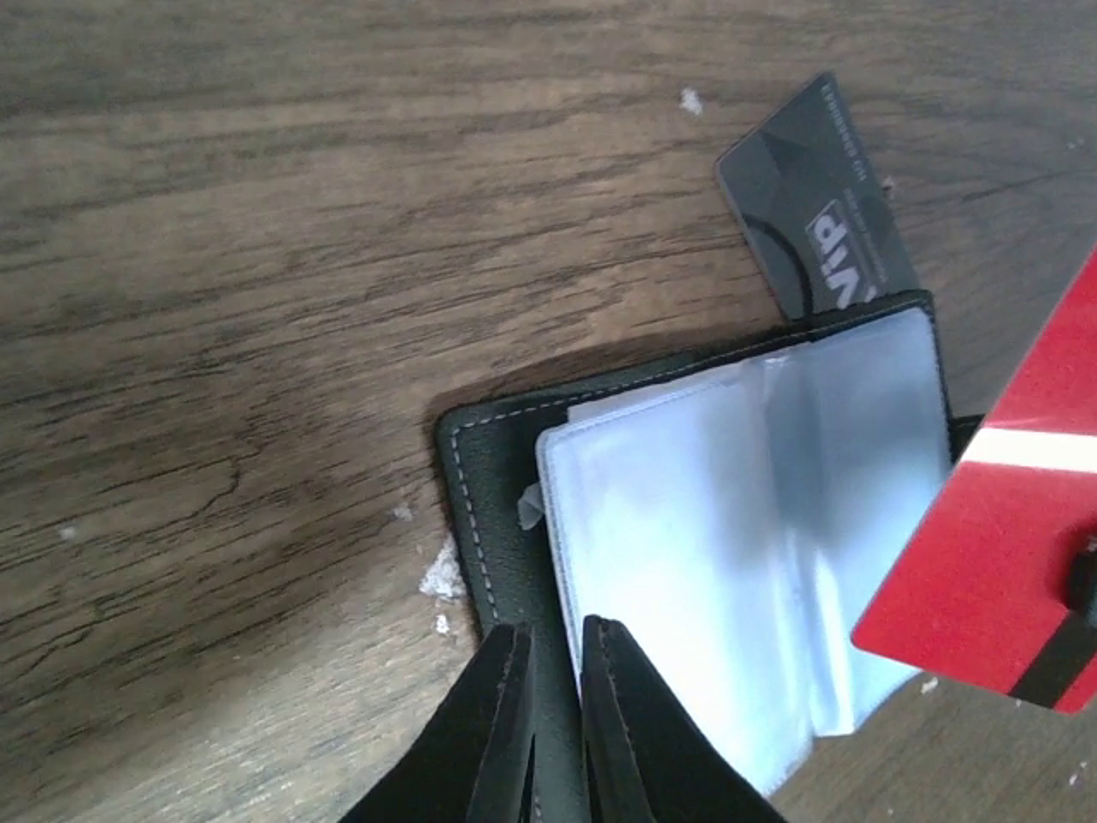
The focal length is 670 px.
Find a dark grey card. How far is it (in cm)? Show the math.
Location: (797, 180)
Edge pixels: (772, 117), (851, 304)
Size in the image = √((851 - 772)² + (304 - 117)²) = 203 px
Actual size ≈ 5.3 cm
Distance from the camera = focal length · actual size / size in the image = 670 · 5.3 / 203 = 17.5 cm
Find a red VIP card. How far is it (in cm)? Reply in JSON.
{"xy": [972, 609], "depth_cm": 12.5}
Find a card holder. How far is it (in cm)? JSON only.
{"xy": [485, 438], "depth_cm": 11.9}
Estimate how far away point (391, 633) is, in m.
0.117
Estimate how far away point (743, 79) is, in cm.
15.8
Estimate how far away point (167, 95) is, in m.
0.097
